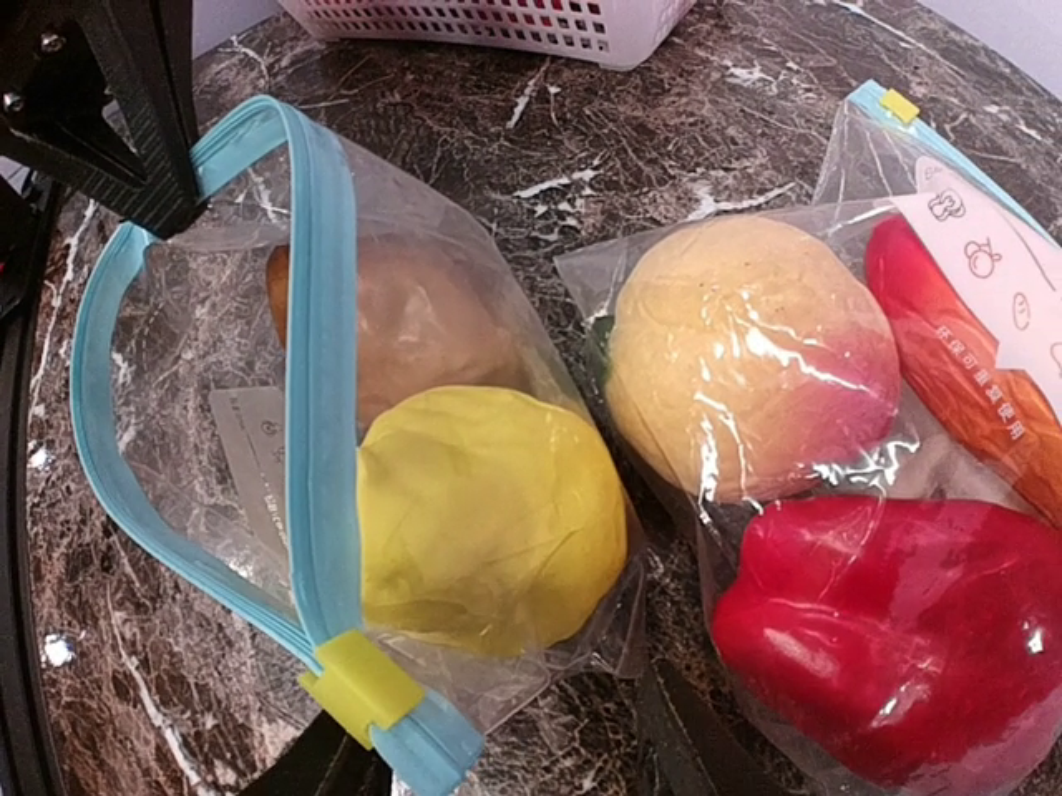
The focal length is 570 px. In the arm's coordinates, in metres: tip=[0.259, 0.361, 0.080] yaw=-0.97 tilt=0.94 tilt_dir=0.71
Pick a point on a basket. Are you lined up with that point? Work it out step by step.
Basket: pixel (614, 33)
Spot straight below the gripper: (551, 683)
Offset right in the image: about 0.047 m
Offset up in the image: about 0.286 m
Image right, in the arm's axes = (cos(yaw), sin(yaw)) = (cos(-0.97), sin(-0.97)) = (0.565, -0.825)
Image up, in the arm's axes = (-sin(yaw), cos(yaw)) = (0.825, 0.565)
Move = offset right * image right + offset up * image up = 0.047 * (0.565, -0.825) + 0.286 * (0.825, 0.565) = (0.263, 0.123) m
Goal = tip + move = (0.259, 0.361) + (0.263, 0.123) = (0.522, 0.484) m
Length of the move = sqrt(0.263^2 + 0.123^2) = 0.290 m
Lined up (within 0.02 m)? 0.290 >= 0.02, so no
